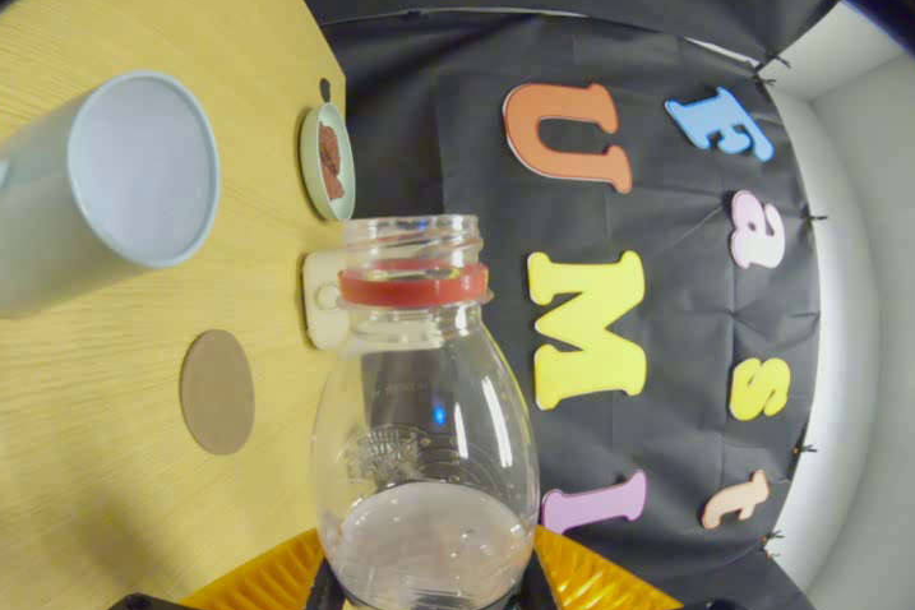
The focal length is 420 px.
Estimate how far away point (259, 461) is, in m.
0.33
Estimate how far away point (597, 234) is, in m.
0.84
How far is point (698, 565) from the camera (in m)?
1.00
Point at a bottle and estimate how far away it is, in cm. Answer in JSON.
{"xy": [421, 442], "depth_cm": 8.5}
